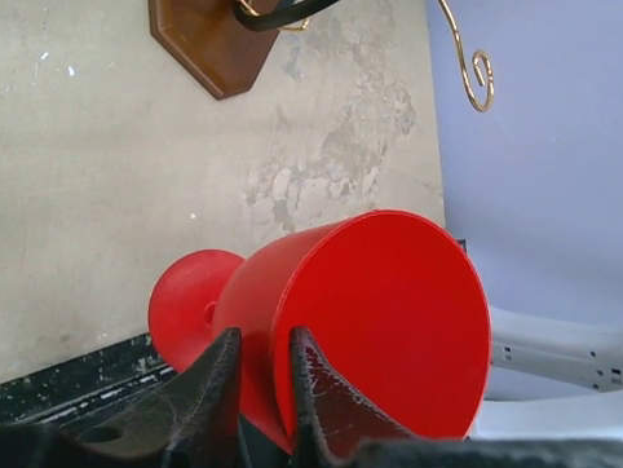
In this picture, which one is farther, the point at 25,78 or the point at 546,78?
the point at 546,78

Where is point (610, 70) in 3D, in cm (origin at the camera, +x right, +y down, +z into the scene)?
(42.7, -23.3, 73.5)

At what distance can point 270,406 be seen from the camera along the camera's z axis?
0.14 meters

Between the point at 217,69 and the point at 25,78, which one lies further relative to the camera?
the point at 217,69

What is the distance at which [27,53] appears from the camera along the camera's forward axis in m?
0.38

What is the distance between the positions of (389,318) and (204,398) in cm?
11.5

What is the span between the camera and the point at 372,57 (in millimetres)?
730

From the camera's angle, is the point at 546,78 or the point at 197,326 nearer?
the point at 197,326

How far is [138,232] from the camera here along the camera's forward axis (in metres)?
0.45

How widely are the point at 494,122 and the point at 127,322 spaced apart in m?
0.68

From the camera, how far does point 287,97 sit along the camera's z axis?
0.60 metres

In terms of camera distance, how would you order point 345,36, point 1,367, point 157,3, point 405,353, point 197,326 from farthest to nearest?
point 345,36 → point 157,3 → point 1,367 → point 197,326 → point 405,353

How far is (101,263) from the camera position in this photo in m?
0.42

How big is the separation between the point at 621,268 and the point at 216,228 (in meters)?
0.62

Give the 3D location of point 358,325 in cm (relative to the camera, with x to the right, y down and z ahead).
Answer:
(1.8, 3.6, 19.6)

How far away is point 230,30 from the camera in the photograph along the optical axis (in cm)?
51.4

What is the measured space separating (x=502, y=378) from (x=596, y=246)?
28.1cm

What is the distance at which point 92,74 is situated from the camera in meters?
0.42

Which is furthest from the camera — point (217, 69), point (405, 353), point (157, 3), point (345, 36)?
point (345, 36)

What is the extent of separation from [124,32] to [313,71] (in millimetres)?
255

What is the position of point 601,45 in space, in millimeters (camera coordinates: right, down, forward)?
(415, -269, 738)

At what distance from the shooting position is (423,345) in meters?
0.19

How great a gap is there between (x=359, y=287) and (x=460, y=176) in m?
0.76
